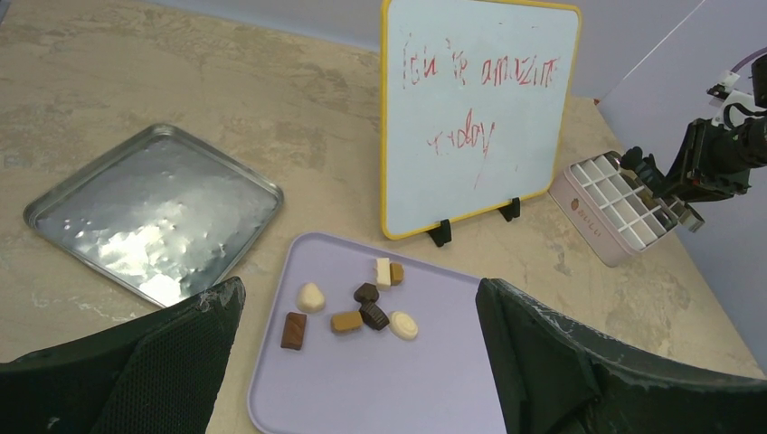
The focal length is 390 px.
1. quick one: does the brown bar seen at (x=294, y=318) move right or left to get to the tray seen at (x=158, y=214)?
left
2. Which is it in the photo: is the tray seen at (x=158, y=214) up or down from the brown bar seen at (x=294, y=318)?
up
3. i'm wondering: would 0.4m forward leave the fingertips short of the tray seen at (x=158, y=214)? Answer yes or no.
no
